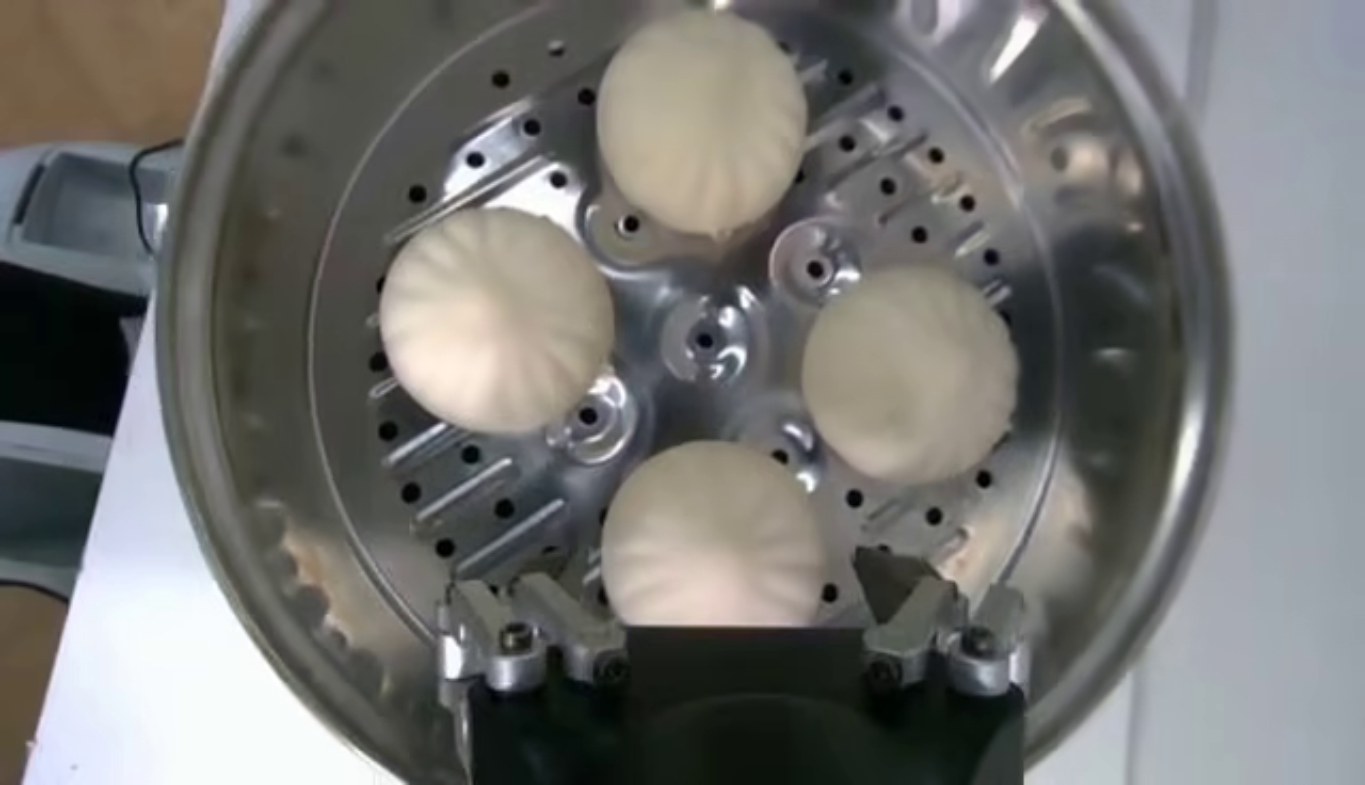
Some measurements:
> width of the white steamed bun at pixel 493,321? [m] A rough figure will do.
0.07
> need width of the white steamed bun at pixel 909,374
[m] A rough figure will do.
0.07
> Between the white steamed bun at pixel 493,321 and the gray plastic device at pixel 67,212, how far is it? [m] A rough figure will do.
1.08
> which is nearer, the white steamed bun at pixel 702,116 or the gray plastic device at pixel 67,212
white steamed bun
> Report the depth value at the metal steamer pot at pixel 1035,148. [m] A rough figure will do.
0.25
